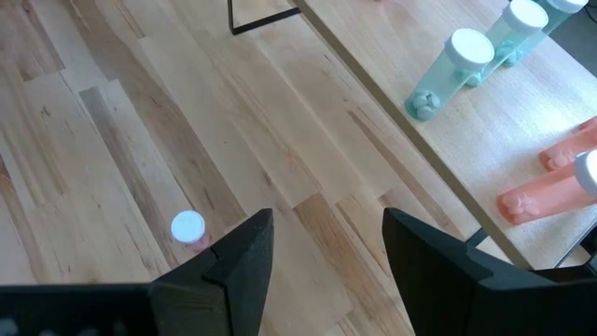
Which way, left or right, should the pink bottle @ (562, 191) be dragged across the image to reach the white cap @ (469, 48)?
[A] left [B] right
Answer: A
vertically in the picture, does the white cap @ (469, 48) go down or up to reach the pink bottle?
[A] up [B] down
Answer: B
